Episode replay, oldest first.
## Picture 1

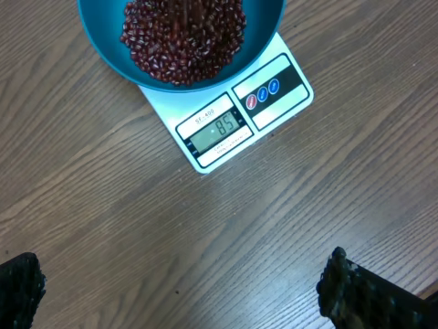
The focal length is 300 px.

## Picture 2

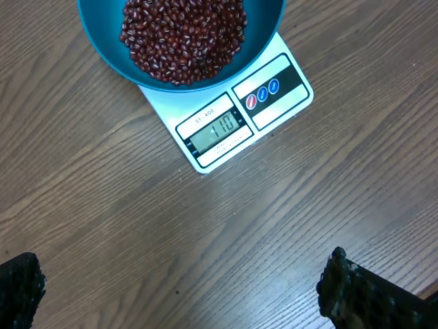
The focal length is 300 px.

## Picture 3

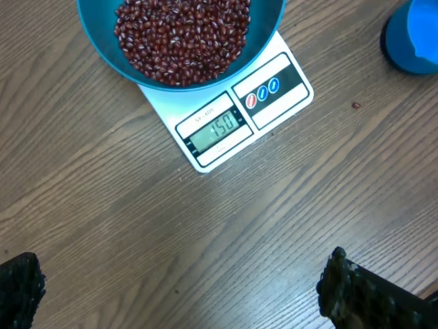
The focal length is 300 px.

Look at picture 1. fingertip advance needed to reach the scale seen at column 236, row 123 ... 23.7 cm
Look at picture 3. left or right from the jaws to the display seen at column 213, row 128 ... Right
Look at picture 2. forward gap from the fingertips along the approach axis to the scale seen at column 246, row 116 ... 24.1 cm
